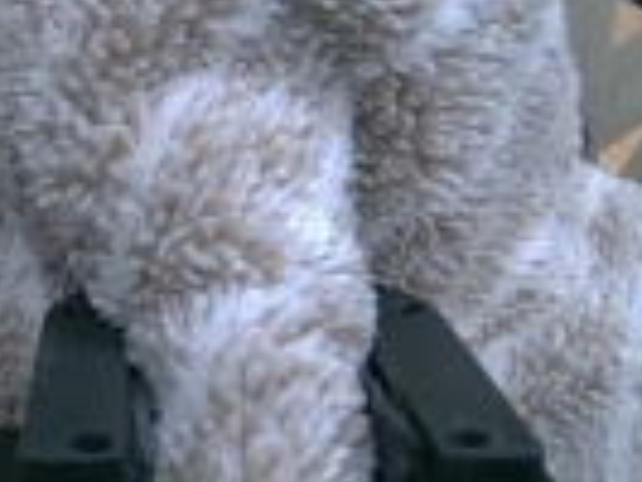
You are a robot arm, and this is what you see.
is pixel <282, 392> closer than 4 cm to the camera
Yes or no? No.
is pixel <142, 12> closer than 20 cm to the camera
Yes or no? Yes.
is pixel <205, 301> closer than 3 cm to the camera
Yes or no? No.
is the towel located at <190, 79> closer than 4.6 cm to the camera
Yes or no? No.
